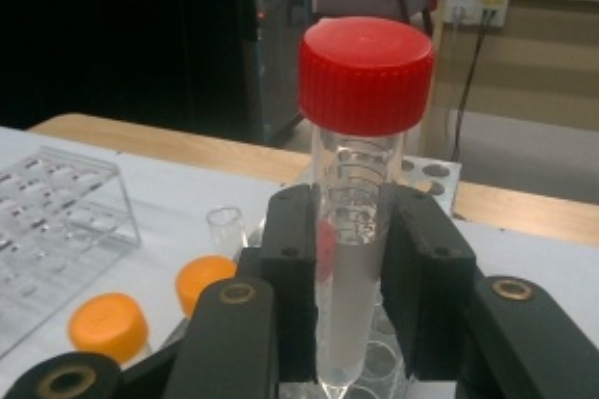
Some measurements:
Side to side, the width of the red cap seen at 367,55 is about two centimetres.
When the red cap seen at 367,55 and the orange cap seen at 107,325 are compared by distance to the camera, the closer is the red cap.
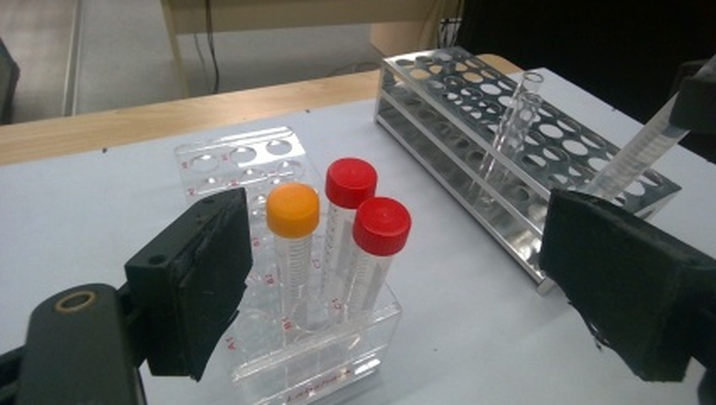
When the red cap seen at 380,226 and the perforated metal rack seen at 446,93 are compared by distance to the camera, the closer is the red cap.
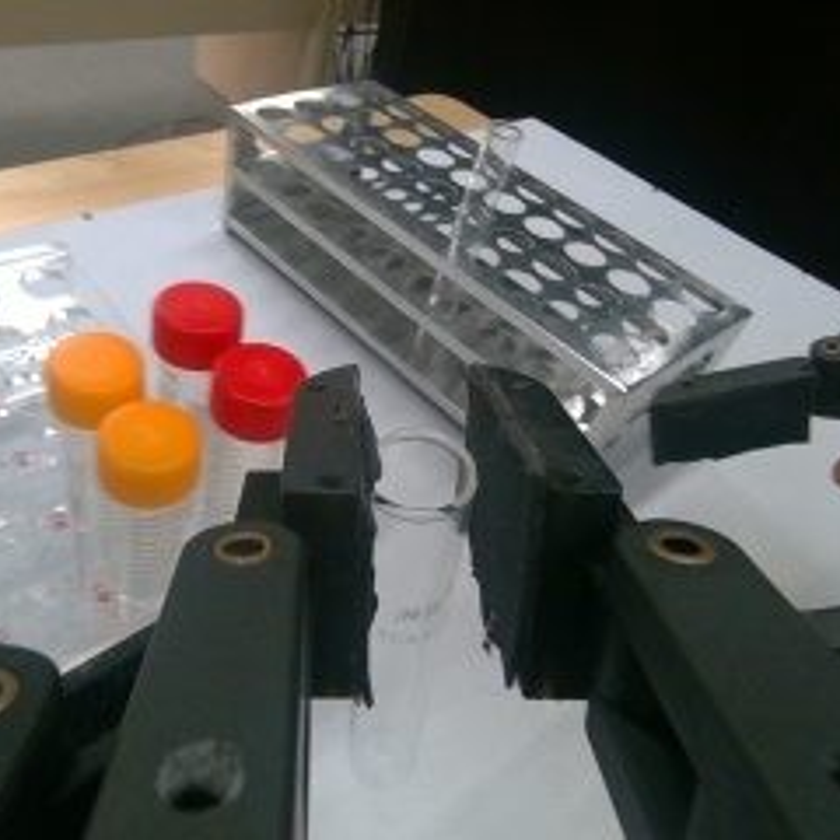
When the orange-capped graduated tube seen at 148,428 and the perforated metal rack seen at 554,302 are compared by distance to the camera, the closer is the orange-capped graduated tube.
